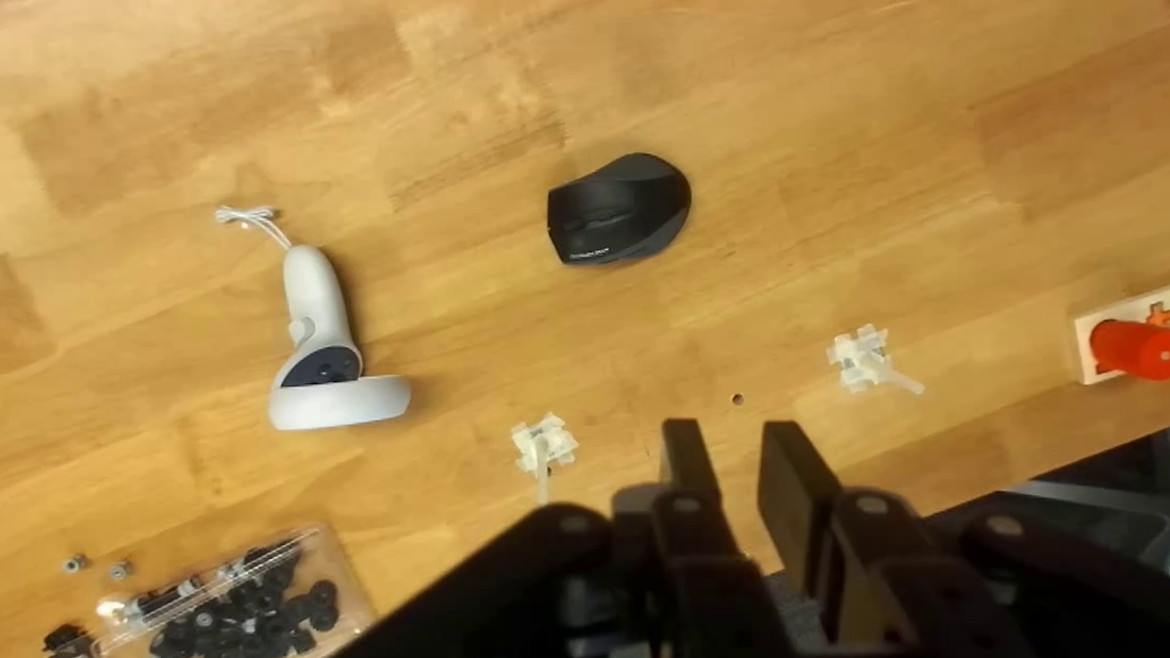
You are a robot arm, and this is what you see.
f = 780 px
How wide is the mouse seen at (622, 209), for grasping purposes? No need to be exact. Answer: ~0.07 m.
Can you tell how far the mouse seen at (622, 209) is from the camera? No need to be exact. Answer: ~0.53 m.
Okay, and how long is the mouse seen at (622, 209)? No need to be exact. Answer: ~0.10 m.
